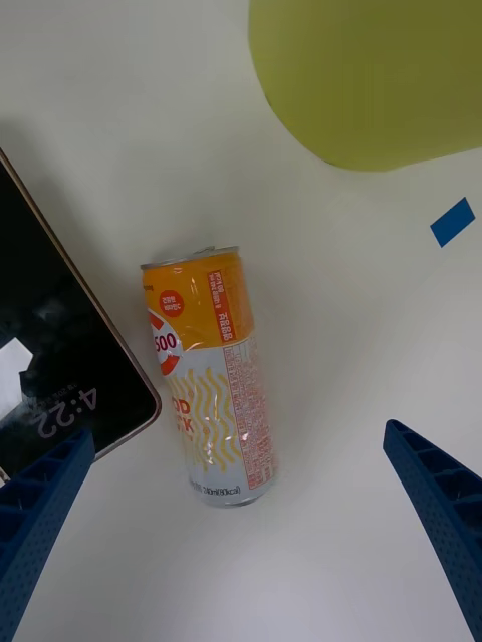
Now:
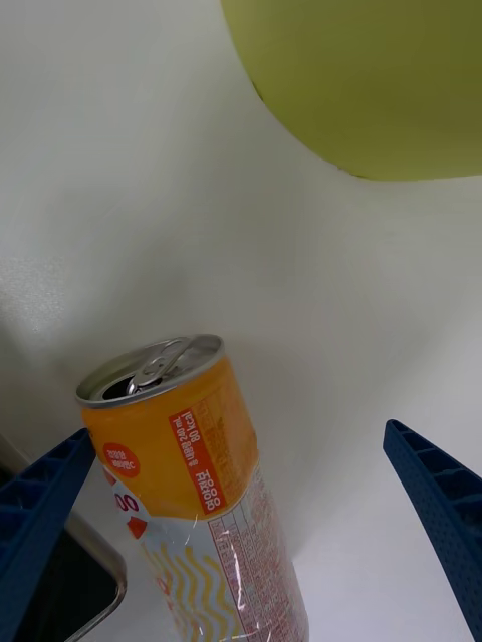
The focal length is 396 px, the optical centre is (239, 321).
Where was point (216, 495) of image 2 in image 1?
[230, 331]
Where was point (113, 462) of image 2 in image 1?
[165, 307]
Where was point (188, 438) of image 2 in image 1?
[216, 289]
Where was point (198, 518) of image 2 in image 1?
[217, 346]
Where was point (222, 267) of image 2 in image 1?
[235, 210]
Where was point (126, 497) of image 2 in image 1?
[168, 336]
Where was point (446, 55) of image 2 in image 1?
[371, 75]
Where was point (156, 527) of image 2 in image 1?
[187, 356]
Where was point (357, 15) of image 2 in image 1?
[329, 53]
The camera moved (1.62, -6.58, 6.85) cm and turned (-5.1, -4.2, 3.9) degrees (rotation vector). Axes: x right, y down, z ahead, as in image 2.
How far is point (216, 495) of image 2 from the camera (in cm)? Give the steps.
Same point in image 1: (230, 331)
Lens distortion: small
Corrected for the turn = (230, 331) rotated by (5.1, 4.2, -3.9) degrees = (259, 295)
Disparity in y = 295 - 495 = -200 px
Pixels from centre = 295 - 321 = -26 px
Depth = (focal length × move down - pixels from centre × move ahead) / disparity = (396 × (-6.58) - (-26) × 6.85) / (-200) = (-2605.68 - (-178.1)) / (-200) = -2427.58 / (-200) = 12.1 cm
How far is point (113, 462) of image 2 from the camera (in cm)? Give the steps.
Same point in image 1: (165, 307)
Lens distortion: small
Corrected for the turn = (165, 307) rotated by (5.1, 4.2, -3.9) degrees = (192, 276)
Disparity in y = 276 - 462 = -186 px
Pixels from centre = 276 - 321 = -45 px
Depth = (focal length × move down - pixels from centre × move ahead) / disparity = (396 × (-6.58) - (-45) × 6.85) / (-186) = (-2605.68 - (-308.25)) / (-186) = -2297.43 / (-186) = 12.4 cm
